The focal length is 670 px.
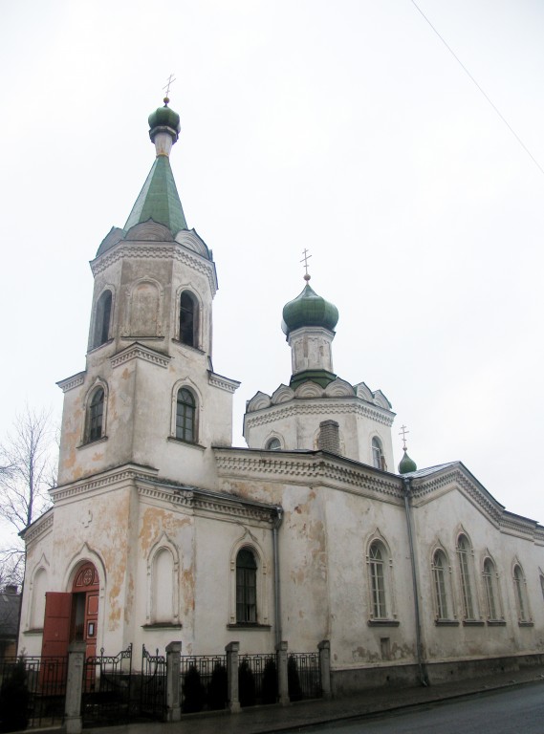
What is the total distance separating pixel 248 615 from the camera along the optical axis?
1551 cm

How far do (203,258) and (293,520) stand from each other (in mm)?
7940

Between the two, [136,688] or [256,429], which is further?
[256,429]

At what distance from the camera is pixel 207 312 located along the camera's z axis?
19.3m

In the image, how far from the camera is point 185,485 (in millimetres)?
16484

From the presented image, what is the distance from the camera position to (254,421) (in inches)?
1033

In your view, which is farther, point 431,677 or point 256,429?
point 256,429

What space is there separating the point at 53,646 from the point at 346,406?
13.6m

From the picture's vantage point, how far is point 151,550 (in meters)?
14.5

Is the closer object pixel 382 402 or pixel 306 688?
pixel 306 688

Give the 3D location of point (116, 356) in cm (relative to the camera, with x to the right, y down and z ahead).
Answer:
(-396, -26, 1695)

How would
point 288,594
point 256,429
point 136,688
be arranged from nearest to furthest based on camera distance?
point 136,688
point 288,594
point 256,429

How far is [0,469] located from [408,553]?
12247 millimetres

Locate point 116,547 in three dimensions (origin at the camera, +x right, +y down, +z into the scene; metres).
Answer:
(-3.44, 3.98, 14.74)

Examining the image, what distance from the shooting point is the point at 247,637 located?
1500cm

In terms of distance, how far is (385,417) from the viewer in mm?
26250

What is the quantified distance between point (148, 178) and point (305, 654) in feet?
47.7

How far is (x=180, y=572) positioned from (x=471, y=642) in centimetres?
1071

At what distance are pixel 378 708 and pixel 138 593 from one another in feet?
17.7

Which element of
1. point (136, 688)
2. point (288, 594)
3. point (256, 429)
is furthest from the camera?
point (256, 429)

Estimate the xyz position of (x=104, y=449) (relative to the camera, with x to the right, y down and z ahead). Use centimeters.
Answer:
(-409, 202, 1631)

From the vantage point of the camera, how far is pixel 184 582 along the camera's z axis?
1412cm

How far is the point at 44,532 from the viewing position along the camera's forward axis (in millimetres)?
18141
